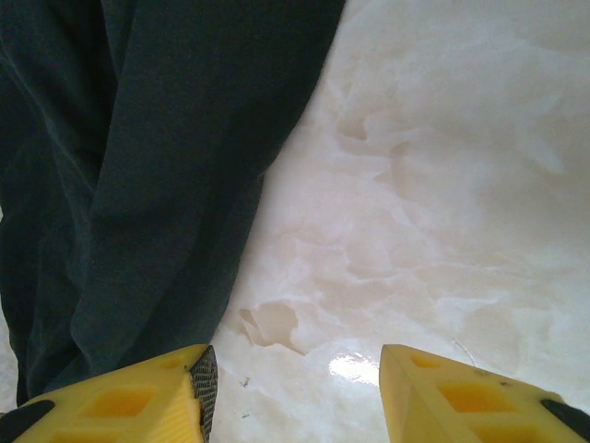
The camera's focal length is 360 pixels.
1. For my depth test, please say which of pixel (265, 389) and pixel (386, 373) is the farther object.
Pixel (265, 389)
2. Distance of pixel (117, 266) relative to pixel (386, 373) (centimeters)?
16 cm
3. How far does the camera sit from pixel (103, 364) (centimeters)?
21 cm
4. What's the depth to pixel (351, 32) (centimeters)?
15 cm
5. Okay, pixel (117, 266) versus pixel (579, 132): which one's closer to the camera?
Pixel (579, 132)
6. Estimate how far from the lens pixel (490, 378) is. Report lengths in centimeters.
7 cm
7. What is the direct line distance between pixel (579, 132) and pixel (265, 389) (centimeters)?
18 cm
